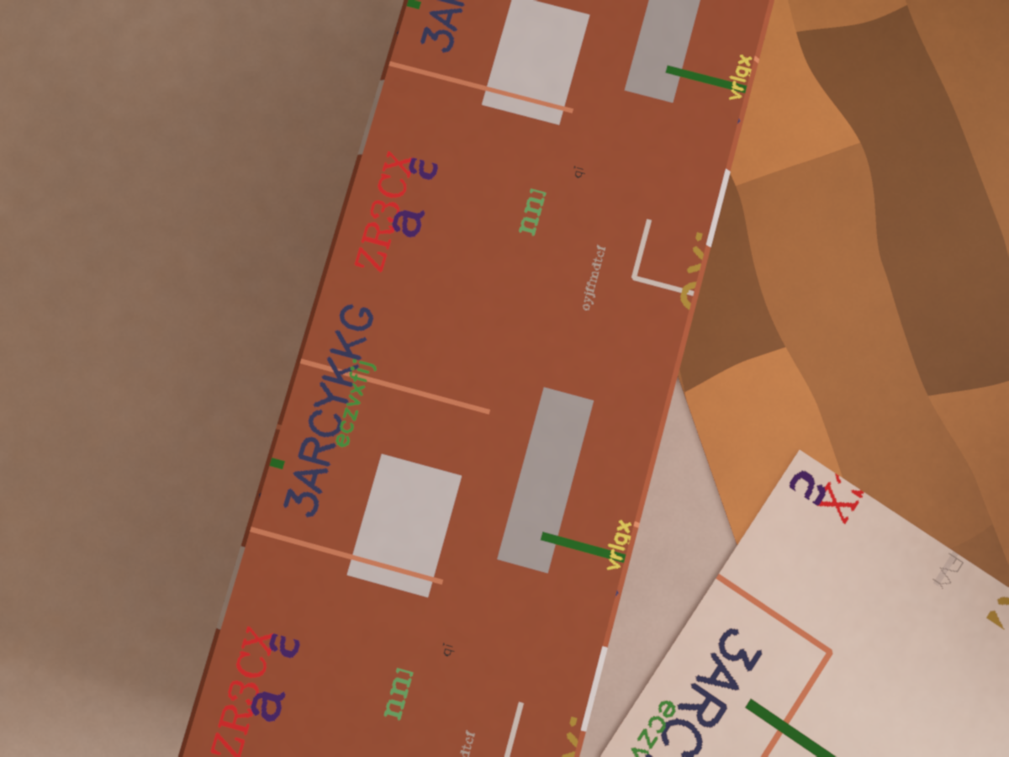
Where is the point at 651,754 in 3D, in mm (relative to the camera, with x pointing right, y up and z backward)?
(36, -92, -352)

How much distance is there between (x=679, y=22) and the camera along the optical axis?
21.3cm

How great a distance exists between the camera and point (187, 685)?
35.6 centimetres

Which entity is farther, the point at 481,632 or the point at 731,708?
the point at 731,708

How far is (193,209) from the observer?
1.229ft

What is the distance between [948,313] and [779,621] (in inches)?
3.53

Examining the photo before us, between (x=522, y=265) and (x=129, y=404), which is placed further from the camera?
(x=129, y=404)

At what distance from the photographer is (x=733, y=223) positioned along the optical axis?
37.3 cm

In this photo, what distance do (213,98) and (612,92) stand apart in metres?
0.194

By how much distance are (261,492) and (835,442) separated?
19.9cm

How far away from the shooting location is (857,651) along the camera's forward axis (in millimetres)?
355

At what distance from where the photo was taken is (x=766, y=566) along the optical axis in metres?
0.359

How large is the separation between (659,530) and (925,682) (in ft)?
0.244

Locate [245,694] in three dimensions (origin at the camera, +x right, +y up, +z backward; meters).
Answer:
(-0.036, -0.044, -0.199)

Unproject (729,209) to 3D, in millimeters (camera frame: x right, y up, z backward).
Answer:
(58, 44, -373)

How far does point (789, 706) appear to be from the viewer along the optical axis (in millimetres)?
354

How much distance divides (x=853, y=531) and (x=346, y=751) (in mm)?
196

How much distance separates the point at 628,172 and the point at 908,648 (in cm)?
19.3

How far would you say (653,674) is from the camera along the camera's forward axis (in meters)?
0.355

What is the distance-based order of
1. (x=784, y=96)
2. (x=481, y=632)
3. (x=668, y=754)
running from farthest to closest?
(x=784, y=96) → (x=668, y=754) → (x=481, y=632)

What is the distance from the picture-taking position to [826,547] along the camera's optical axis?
1.179 feet

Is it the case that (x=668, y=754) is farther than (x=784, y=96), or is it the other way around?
(x=784, y=96)

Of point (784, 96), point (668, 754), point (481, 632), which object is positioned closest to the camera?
point (481, 632)
